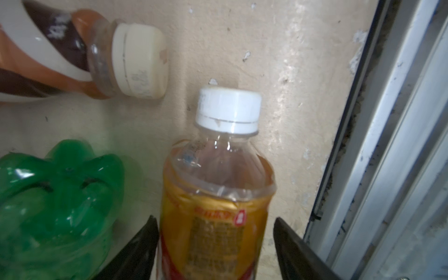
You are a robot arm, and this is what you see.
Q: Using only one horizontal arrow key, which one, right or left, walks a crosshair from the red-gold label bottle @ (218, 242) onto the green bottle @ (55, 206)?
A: Left.
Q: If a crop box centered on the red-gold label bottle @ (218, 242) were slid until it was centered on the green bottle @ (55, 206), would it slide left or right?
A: Left.
